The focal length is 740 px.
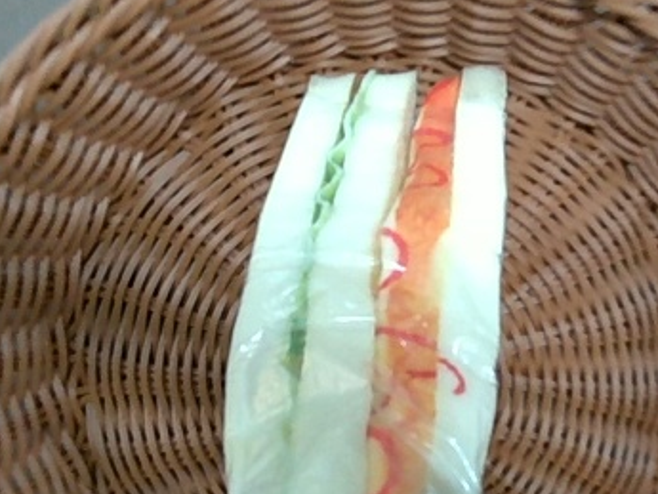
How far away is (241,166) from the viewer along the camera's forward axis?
0.26m

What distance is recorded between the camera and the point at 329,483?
113 millimetres

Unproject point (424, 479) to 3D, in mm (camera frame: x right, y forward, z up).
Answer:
(15, 114, -37)

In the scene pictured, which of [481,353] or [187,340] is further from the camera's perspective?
[187,340]

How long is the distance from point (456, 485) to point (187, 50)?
0.549 feet

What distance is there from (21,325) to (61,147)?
0.201 ft

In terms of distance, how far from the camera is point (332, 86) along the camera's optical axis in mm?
167

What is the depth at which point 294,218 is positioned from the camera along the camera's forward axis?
0.466ft

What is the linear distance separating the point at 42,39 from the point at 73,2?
0.01 m

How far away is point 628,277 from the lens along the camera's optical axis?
248 millimetres

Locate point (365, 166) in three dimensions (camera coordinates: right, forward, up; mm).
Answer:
(8, 147, 16)

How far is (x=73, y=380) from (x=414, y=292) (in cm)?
17.6

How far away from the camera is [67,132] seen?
0.23 metres

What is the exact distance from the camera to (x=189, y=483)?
264 millimetres

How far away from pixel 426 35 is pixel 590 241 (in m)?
0.09

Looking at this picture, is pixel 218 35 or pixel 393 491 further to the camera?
pixel 218 35

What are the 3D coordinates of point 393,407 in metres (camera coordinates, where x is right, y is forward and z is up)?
(0.011, 0.119, -0.026)

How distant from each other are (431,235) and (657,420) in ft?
0.53

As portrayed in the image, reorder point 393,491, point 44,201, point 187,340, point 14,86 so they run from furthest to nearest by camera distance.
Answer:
point 187,340 > point 44,201 > point 14,86 > point 393,491

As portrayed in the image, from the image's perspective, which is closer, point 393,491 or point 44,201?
point 393,491

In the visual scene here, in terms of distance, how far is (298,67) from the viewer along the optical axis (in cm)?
25.6

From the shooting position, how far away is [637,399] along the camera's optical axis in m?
0.25

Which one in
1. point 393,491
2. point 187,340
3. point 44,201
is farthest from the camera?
point 187,340
